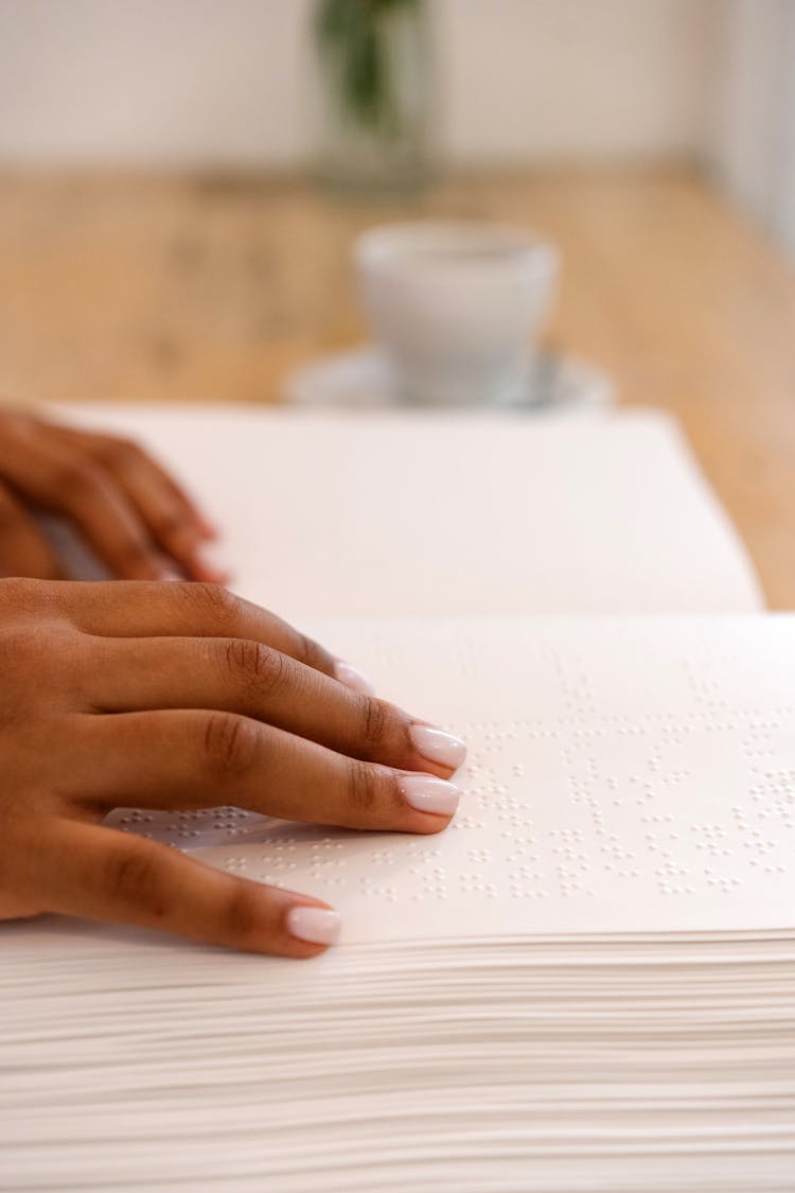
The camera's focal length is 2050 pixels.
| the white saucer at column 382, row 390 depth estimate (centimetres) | 92.5 |
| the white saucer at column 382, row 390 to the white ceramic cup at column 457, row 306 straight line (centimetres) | 6.8 |
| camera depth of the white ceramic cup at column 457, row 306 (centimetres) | 87.4 |
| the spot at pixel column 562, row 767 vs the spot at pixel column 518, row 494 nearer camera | spot at pixel column 562, row 767 |
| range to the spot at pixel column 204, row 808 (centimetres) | 50.8 |
